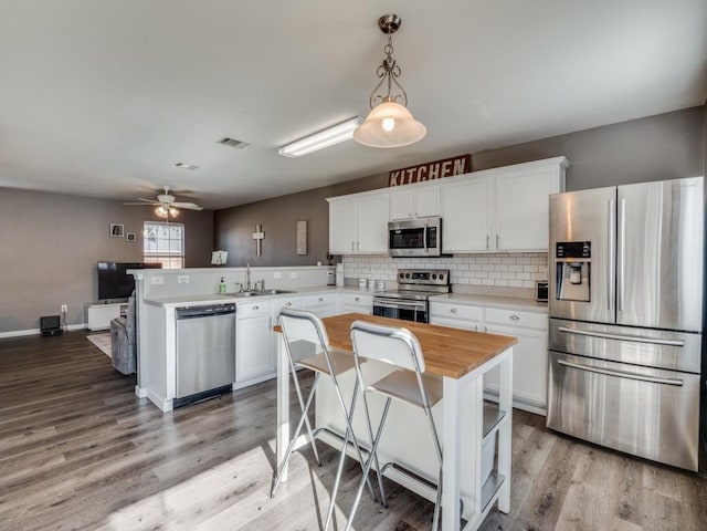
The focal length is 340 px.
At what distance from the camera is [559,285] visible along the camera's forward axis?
2672 millimetres

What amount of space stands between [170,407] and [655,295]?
12.7ft

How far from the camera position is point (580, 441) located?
2.57m

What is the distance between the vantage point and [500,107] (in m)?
2.77

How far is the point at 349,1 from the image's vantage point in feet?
5.40

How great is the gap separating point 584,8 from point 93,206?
26.3ft

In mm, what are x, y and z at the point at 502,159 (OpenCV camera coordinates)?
(1609, -1143, 3723)

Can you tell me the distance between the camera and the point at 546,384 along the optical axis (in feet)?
9.53

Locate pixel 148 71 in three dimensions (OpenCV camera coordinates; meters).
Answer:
(-1.35, -1.28, 2.26)

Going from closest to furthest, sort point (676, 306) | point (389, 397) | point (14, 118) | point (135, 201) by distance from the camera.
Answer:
point (389, 397) → point (676, 306) → point (14, 118) → point (135, 201)

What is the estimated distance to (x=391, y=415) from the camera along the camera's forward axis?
2.00m

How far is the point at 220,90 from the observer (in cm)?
252

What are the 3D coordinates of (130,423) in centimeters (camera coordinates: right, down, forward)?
(-183, 129, 282)

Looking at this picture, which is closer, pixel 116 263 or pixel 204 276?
pixel 204 276

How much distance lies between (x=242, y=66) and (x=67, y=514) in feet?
9.00

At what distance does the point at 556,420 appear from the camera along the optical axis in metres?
2.65

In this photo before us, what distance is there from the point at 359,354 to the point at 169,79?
225 cm

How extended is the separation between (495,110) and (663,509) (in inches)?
111

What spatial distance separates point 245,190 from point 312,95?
155 inches

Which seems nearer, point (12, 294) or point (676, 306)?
point (676, 306)

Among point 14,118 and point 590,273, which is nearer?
point 590,273

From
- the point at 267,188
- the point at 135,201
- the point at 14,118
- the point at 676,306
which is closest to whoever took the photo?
the point at 676,306

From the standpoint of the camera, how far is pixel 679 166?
2.77 metres
